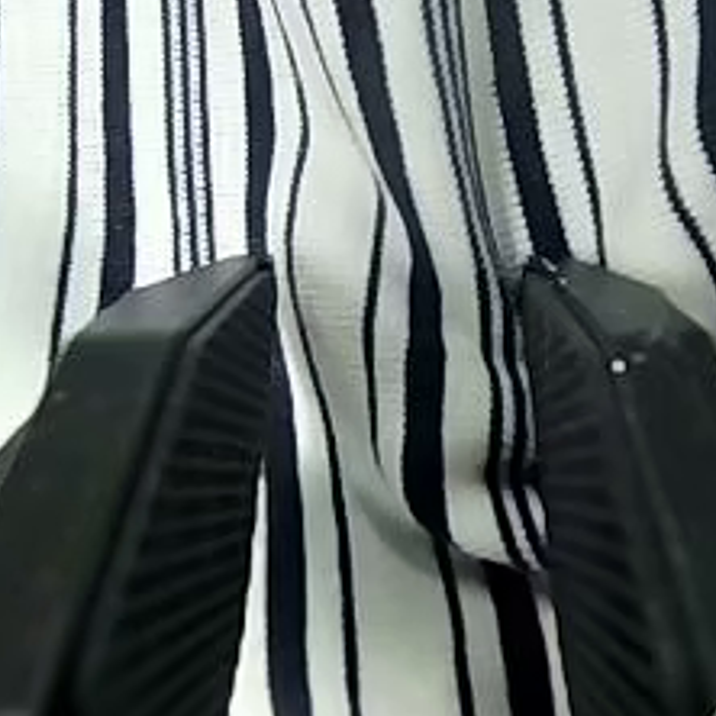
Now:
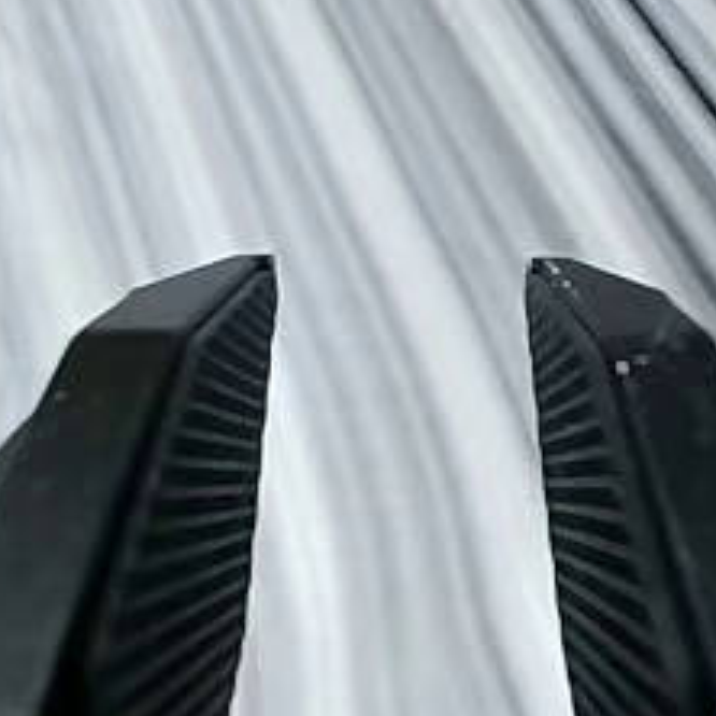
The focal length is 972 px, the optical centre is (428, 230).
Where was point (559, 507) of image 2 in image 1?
on the gripper
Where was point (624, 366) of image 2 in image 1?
on the gripper
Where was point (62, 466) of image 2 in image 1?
on the gripper
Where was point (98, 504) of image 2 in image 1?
on the gripper
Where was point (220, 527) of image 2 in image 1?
on the gripper
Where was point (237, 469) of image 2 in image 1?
on the gripper
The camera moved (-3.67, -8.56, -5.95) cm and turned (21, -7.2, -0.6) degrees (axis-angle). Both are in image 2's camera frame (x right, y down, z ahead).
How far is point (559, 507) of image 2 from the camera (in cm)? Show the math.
Same point in image 1: it moves with the camera, so can't triangulate
Depth ≈ 8.1 cm
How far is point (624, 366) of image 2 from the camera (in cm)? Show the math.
Same point in image 1: it moves with the camera, so can't triangulate
Depth ≈ 7.1 cm
